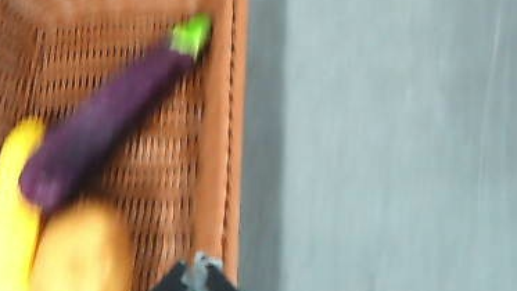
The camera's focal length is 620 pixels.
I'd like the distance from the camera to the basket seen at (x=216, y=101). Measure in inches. about 15.4 inches
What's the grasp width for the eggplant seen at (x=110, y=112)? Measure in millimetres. about 34 millimetres
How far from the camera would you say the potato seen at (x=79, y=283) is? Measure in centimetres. about 35.4 centimetres
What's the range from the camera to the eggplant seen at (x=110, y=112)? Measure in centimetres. about 38.4 centimetres
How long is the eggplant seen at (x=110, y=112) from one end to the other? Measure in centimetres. about 17.0 centimetres
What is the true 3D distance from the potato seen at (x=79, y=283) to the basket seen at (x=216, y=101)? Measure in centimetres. about 13.7 centimetres
